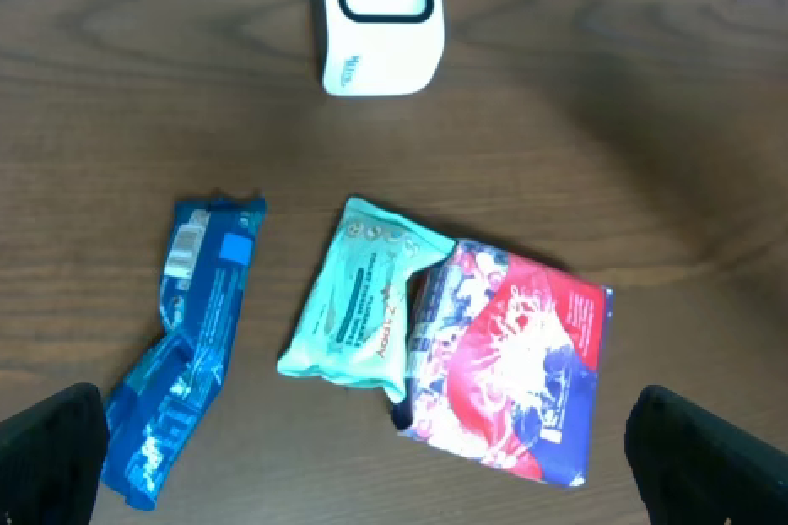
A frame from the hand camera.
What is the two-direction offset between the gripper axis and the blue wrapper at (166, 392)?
109 mm left; 147 mm down
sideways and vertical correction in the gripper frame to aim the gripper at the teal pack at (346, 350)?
10 mm left; 145 mm down
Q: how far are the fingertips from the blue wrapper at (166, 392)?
243 mm
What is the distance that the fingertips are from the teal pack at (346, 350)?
244 mm
